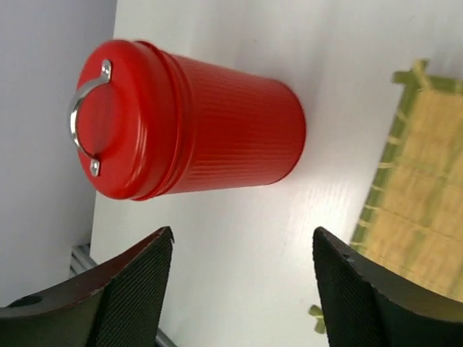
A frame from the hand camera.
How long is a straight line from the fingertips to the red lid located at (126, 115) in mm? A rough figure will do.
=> about 113 millimeters
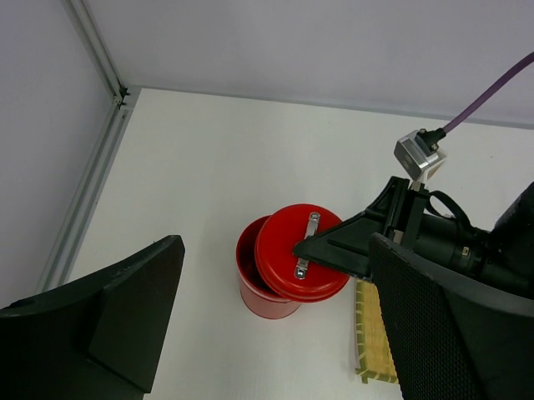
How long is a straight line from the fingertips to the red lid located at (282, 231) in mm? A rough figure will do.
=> about 204 millimeters
